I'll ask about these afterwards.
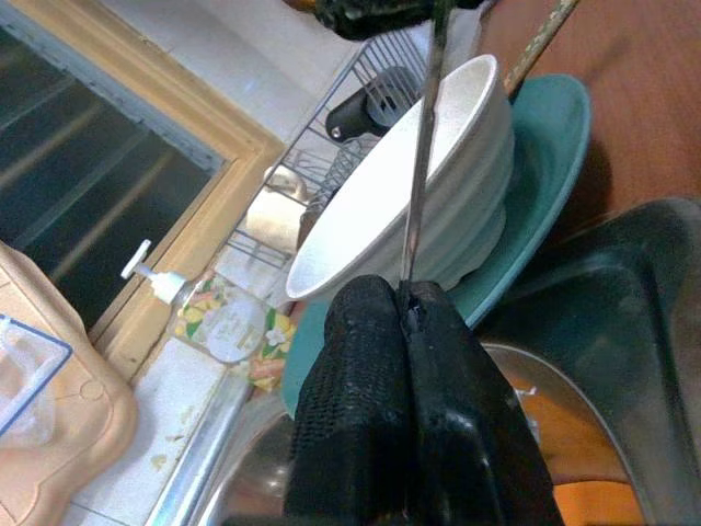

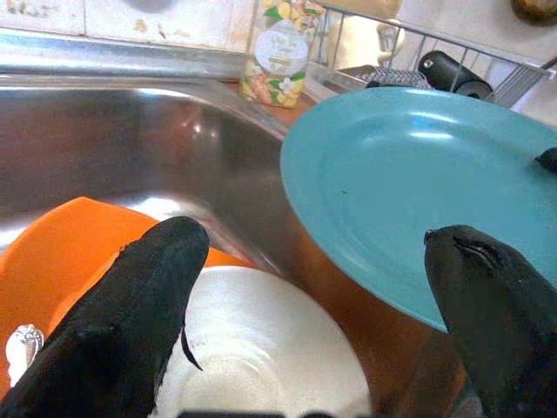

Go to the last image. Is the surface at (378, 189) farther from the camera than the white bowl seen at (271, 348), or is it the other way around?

white bowl seen at (271, 348)

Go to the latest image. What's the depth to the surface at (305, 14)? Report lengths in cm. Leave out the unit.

38.6

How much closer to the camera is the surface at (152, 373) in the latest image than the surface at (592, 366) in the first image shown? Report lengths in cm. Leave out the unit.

8.4

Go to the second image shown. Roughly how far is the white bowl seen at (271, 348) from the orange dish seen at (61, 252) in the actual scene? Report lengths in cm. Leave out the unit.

17.4

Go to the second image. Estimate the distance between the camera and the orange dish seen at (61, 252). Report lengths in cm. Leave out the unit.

26.1

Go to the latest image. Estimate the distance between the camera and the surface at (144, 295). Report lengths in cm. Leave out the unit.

6.7

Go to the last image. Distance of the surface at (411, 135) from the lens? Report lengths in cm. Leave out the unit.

28.1

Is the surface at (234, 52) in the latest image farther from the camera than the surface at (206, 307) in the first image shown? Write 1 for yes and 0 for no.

1

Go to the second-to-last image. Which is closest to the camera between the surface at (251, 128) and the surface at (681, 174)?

surface at (681, 174)

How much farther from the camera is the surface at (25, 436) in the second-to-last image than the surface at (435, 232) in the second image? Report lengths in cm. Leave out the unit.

29.8

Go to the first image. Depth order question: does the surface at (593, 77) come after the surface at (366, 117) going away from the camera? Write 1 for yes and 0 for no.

0

